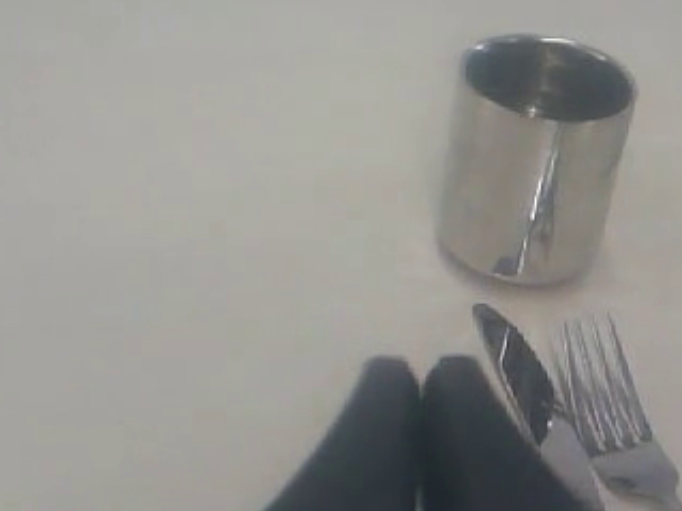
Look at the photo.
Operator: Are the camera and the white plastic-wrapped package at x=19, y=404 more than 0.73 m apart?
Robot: not in this picture
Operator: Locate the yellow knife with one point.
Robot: no yellow knife in this image
Operator: distance camera the knife at x=512, y=366
In m, please. Roughly is fine. Number only.
Robot: 0.38
Operator: depth of the point at x=593, y=142
In m, please. Roughly is fine. Number only.
Robot: 0.37
Operator: Say the depth of the point at x=396, y=184. In m, please. Roughly is fine. Number only.
Robot: 0.46
